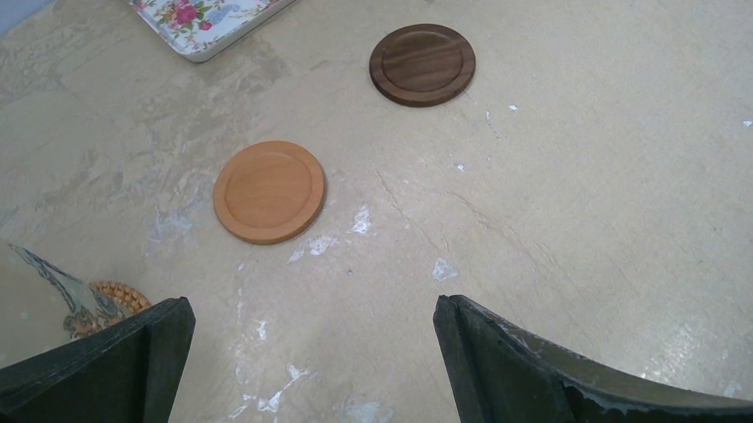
If this photo were rotated 360 degrees, which side would the cream printed cup located at <2, 307> be on, right or left?
A: left B: right
-> A
Would rotating the camera to the right push the floral tray located at <199, 22> further from the centre of view?
A: yes B: no
-> A
Dragging the floral tray located at <199, 22> to the left in the image: away from the centre or toward the centre?
A: away from the centre B: toward the centre
-> A
To get the cream printed cup located at <2, 307> farther from the gripper, should someone slide it right or left in the camera image?
A: right B: left
-> B
